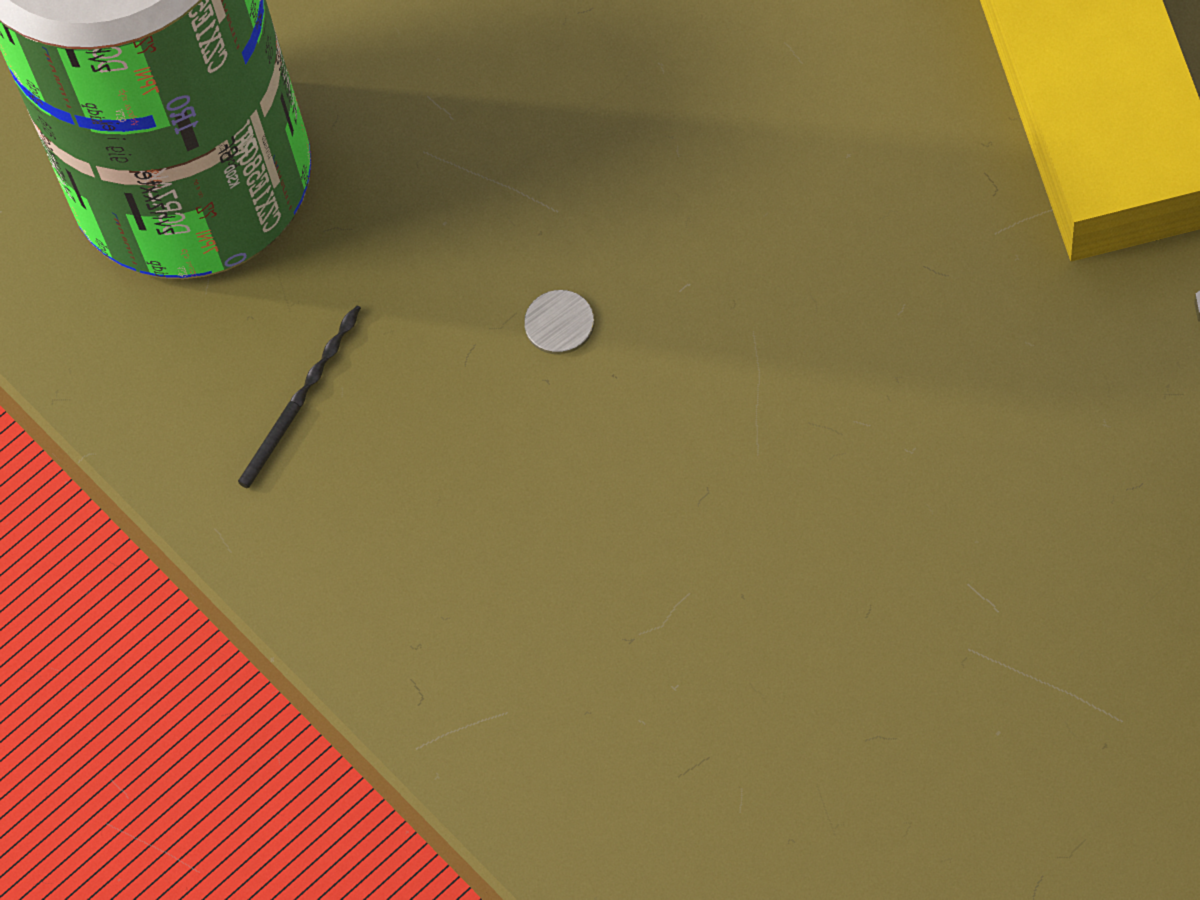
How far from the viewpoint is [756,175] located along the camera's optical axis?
911 millimetres

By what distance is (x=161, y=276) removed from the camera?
906mm

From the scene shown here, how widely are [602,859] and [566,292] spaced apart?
0.511 ft

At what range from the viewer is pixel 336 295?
905 millimetres

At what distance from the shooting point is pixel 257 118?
86.4 cm

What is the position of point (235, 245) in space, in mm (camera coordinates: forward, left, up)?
(898, 96, 54)

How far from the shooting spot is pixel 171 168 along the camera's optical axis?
33.72 inches

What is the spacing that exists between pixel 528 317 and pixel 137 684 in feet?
3.35

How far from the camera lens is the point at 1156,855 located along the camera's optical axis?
2.691ft

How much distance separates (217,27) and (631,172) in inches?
5.48

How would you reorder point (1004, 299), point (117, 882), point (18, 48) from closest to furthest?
1. point (18, 48)
2. point (1004, 299)
3. point (117, 882)

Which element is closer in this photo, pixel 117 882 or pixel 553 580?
pixel 553 580

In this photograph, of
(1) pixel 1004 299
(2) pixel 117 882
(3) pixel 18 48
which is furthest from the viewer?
(2) pixel 117 882

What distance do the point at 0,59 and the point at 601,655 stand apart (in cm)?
24.8

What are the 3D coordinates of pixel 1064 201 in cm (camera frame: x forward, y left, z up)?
(87.9, -11.9, 6.4)

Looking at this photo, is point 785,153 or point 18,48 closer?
point 18,48

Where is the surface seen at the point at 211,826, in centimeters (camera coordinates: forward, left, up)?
(183.6, 20.8, -20.2)

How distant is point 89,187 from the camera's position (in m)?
0.87

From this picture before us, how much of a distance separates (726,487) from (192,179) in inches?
6.14

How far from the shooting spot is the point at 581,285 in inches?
35.45

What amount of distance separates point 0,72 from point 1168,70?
318mm

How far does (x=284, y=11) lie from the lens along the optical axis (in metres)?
0.95
